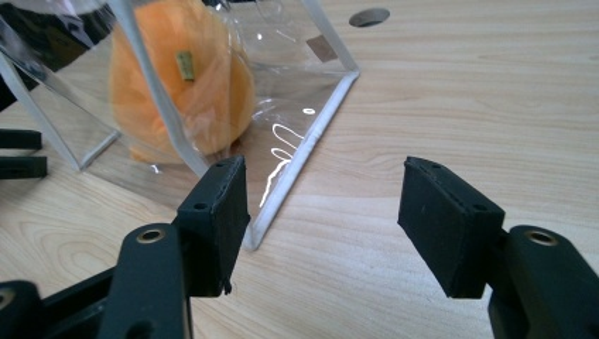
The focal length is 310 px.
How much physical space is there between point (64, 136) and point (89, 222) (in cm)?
10.0

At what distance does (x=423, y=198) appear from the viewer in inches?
3.56

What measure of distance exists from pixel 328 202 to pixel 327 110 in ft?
0.300

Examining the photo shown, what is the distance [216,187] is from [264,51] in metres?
0.317

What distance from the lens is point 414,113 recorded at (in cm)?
24.9

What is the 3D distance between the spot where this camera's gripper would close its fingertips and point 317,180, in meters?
0.119

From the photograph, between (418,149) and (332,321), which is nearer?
(332,321)

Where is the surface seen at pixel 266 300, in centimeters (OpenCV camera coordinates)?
(-1.9, 7.8, 18.2)

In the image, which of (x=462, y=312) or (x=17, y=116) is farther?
(x=17, y=116)

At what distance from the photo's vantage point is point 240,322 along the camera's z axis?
0.177 meters

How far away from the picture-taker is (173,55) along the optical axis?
0.645 feet

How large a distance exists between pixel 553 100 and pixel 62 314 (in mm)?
291

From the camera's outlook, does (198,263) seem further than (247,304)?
No

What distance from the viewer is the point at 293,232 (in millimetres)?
207

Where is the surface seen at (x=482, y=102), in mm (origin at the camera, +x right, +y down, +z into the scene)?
(143, -52, 237)

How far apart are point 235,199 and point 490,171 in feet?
0.587

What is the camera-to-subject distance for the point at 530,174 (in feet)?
0.619

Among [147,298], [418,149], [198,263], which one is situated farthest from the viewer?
[418,149]

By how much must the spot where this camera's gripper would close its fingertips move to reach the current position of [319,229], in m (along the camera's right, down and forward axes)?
(0.005, 0.033, 0.091)

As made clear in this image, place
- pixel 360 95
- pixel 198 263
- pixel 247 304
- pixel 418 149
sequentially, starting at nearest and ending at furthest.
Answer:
1. pixel 198 263
2. pixel 247 304
3. pixel 418 149
4. pixel 360 95

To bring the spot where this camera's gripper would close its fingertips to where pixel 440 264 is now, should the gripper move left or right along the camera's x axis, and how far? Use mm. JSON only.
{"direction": "right", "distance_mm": 29}

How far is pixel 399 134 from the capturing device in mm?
238

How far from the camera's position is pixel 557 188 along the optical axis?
179 millimetres

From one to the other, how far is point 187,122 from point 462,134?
0.195m

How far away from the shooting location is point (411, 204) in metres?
0.097

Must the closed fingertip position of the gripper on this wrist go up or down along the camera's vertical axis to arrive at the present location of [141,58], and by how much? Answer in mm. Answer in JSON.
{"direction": "up", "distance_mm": 52}

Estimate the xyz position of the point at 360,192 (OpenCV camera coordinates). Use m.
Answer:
(0.043, 0.016, 0.213)
